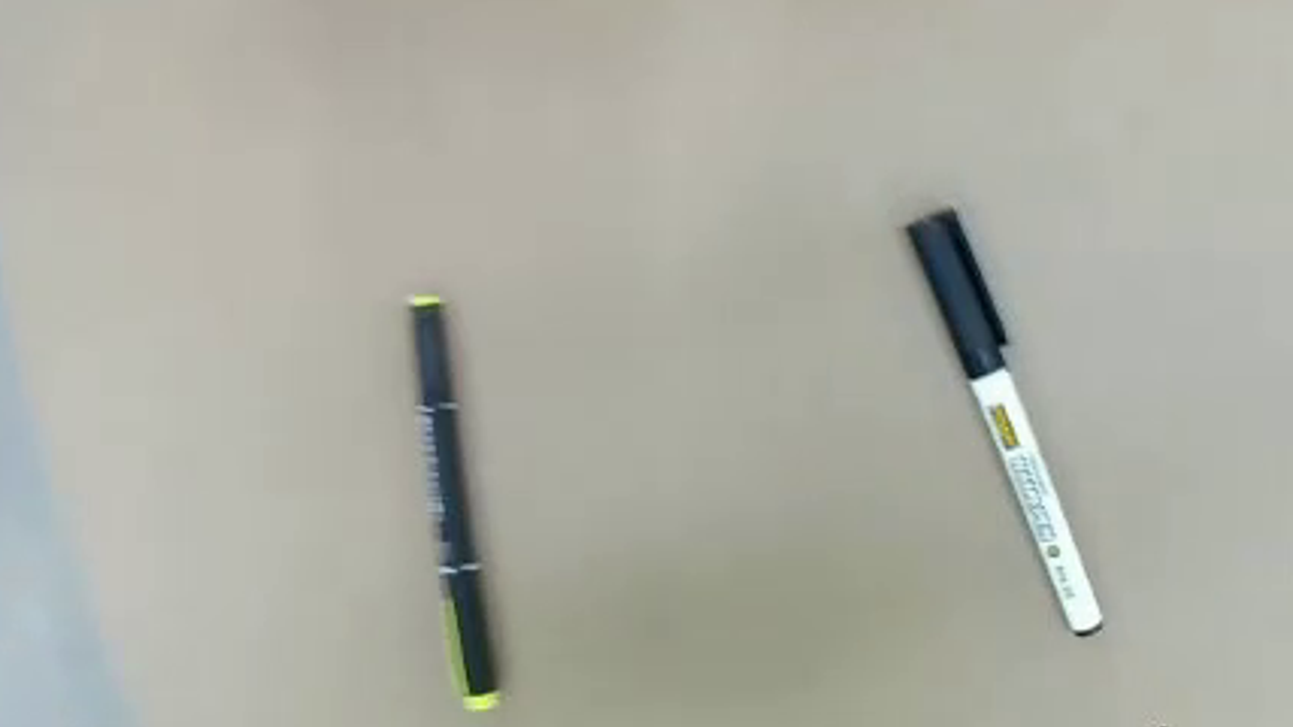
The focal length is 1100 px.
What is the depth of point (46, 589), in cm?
130.5
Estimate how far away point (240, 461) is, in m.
0.344
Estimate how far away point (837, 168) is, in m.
0.319
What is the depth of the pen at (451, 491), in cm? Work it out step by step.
Physical size: about 13.3 cm
Edges: (426, 297), (480, 708)
Apparent size = sqrt((480 - 426)^2 + (708 - 297)^2) = 415 px
Distance = focal length * physical size / apparent size = 1100 * 13.3 / 415 = 35.3 cm
